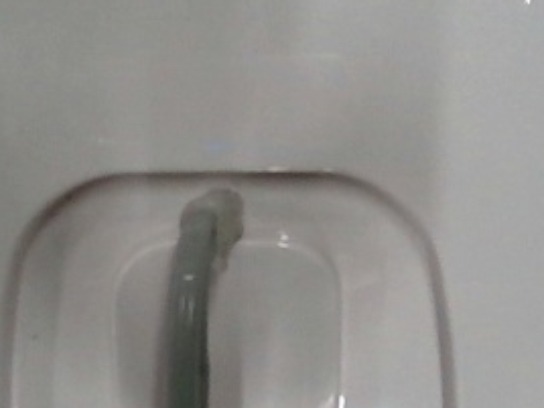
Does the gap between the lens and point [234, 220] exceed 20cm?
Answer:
nope
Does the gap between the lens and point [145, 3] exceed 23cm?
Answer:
nope
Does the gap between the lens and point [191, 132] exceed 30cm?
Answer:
nope
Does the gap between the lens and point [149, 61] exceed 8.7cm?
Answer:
yep
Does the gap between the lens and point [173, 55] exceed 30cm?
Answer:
nope
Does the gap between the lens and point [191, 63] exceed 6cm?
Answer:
yep
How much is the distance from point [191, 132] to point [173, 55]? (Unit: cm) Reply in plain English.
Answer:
About 1.5cm.
